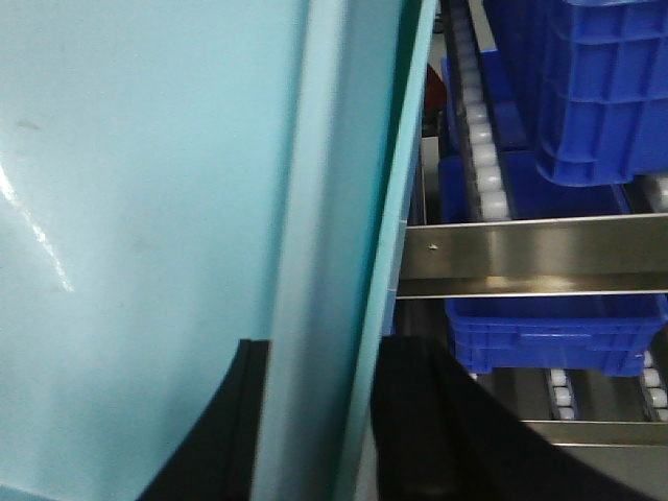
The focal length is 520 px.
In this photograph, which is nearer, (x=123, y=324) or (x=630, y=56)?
(x=123, y=324)

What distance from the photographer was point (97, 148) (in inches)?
6.93

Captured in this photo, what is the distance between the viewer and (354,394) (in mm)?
104

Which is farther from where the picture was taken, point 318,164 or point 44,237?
point 44,237

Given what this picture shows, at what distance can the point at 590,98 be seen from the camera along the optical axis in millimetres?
401

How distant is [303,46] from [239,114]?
0.030 m

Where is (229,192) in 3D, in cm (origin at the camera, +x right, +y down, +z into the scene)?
(-3.5, -1.4, 17.2)

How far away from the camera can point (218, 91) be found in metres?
0.169

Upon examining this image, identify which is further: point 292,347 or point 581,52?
point 581,52

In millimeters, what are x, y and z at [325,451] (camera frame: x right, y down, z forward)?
(-2, 46, 109)

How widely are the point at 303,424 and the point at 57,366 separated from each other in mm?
117

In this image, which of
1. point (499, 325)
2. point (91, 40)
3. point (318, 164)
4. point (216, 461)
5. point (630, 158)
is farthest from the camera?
point (499, 325)

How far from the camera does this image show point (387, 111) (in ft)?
0.408

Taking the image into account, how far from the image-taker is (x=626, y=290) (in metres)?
0.473

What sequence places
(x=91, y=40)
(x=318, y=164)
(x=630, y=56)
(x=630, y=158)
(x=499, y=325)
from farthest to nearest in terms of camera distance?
(x=499, y=325) → (x=630, y=158) → (x=630, y=56) → (x=91, y=40) → (x=318, y=164)

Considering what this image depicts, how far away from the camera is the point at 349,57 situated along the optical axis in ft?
0.352

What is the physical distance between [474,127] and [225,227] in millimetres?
435

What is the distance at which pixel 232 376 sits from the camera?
9.7 cm

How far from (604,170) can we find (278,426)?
43.3cm

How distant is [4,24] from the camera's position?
17.7 cm

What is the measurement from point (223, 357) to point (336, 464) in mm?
75

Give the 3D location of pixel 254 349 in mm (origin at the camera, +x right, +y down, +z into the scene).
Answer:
(-17, 24, 107)

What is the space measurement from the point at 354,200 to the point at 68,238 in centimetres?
11.9
